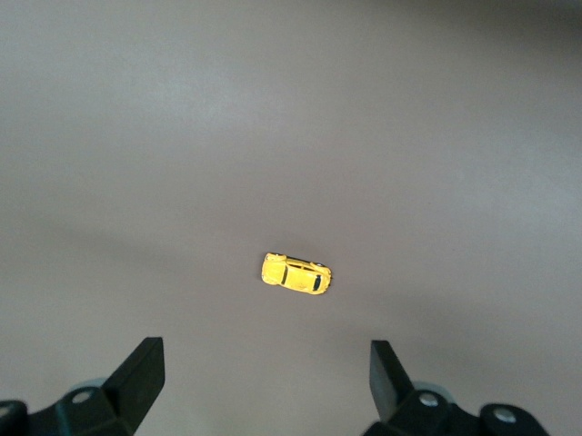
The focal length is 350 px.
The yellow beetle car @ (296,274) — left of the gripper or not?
No.
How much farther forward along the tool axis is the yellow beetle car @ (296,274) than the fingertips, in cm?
35.2 centimeters.
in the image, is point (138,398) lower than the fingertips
Yes.
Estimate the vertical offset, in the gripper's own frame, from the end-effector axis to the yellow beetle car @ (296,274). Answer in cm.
6.3 centimeters down.
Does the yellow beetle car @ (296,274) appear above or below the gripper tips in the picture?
Above.
